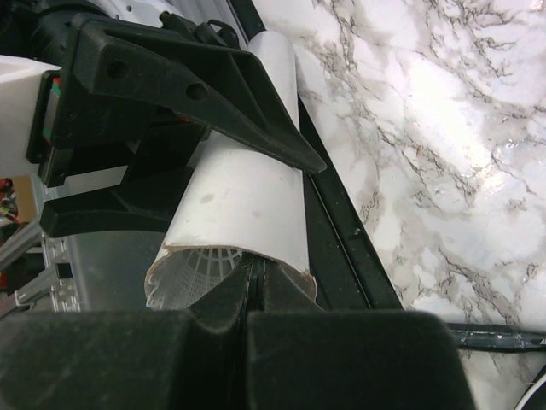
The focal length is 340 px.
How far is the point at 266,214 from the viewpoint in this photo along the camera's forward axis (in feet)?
0.439

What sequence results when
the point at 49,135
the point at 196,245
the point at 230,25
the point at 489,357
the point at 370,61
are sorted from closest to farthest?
the point at 196,245 → the point at 49,135 → the point at 489,357 → the point at 370,61 → the point at 230,25

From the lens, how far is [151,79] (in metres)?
0.132

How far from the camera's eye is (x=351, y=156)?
402 millimetres

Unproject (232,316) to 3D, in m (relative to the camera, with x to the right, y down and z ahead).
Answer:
(-0.009, 0.024, 0.072)

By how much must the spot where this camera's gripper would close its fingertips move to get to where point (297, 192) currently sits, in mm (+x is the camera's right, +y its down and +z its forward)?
(17, -27, 15)

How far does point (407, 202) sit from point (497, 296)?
124 millimetres

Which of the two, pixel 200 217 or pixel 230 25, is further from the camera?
pixel 230 25

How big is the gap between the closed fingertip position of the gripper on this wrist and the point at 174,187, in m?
0.093

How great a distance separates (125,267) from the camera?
22.74 inches

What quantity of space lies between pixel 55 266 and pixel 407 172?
63.8cm

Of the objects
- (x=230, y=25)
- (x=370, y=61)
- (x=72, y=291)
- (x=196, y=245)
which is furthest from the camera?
(x=72, y=291)

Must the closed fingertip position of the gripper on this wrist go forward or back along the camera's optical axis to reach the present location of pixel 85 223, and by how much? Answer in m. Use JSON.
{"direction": "forward", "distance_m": 0.026}

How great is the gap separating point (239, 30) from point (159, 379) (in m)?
0.554

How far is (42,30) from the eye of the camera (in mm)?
169

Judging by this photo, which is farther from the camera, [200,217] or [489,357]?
[489,357]

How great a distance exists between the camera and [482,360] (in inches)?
12.59

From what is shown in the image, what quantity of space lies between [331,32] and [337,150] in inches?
6.18

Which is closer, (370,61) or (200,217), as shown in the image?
(200,217)

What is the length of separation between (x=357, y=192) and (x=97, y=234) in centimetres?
49.1

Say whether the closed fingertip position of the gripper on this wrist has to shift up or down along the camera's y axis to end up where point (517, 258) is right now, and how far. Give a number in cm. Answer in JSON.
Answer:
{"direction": "down", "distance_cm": 2.9}

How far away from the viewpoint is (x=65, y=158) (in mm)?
160

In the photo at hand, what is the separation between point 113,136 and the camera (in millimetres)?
164

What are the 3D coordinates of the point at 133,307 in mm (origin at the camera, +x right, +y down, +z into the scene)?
(-238, 168, 559)

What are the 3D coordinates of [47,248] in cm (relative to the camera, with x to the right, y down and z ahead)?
(-47.2, 8.6, 68.6)

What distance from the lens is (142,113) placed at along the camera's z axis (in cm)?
16.8

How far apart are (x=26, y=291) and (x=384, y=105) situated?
745mm
